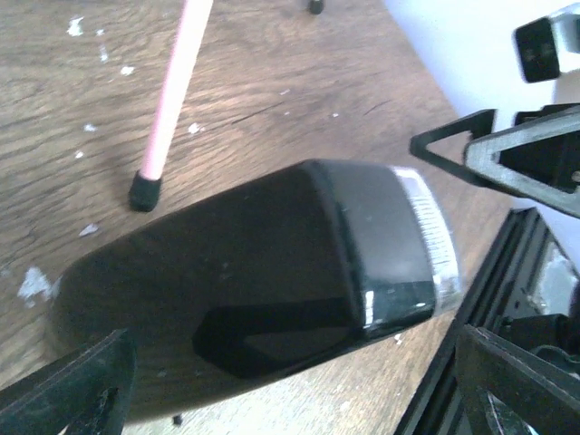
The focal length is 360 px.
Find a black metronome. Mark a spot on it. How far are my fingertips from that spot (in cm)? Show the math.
Where the fingertips would meet: pixel (295, 349), depth ≈ 9.5 cm
Black metronome: pixel (264, 290), depth ≈ 8.0 cm
Forward = object depth - fingertip depth = 8.0 - 9.5 = -1.5 cm
Right of the fingertips ≈ -0.7 cm
Down from the fingertips ≈ -1.9 cm
Distance = √(forward² + right² + down²) = √((-1.5)² + (-0.7)² + (-1.9)²) = 2.5 cm
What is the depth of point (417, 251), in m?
0.076
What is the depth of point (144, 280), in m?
0.111
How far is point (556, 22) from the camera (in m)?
0.230
